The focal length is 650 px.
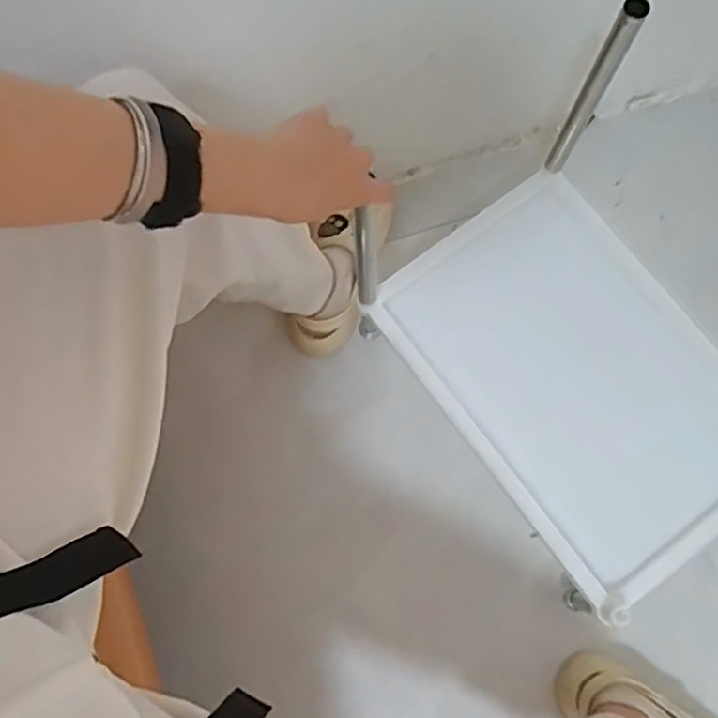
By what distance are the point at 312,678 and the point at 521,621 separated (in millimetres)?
280

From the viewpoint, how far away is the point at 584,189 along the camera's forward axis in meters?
0.938

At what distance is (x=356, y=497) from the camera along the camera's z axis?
3.004 feet

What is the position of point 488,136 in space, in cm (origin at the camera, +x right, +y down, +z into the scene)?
(18.8, -32.3, 93.9)

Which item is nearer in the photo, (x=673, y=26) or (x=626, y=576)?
(x=626, y=576)

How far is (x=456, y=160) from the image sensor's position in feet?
3.115

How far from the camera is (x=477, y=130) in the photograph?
3.041ft

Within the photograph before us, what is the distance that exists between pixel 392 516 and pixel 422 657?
0.184 m

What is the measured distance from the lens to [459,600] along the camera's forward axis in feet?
2.789

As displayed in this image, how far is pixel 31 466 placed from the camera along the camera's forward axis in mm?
399

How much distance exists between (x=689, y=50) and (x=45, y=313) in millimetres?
925

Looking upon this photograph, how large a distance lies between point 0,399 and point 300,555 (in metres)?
0.575

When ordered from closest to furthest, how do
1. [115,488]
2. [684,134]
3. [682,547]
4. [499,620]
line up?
[115,488]
[682,547]
[499,620]
[684,134]

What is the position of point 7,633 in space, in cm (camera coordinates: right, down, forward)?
(-17.5, 13.7, 32.5)

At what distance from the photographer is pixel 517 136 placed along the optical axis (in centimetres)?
94.9

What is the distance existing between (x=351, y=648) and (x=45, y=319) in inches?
24.70

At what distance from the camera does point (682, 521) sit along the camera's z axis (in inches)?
26.80

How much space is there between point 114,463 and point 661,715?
26.20 inches

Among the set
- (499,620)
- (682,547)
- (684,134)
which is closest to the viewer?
(682,547)

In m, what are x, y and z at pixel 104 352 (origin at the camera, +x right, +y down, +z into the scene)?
(-0.164, -0.004, 0.421)

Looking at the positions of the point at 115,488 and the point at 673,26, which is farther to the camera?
the point at 673,26

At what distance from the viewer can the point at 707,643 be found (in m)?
0.828

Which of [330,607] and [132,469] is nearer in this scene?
[132,469]
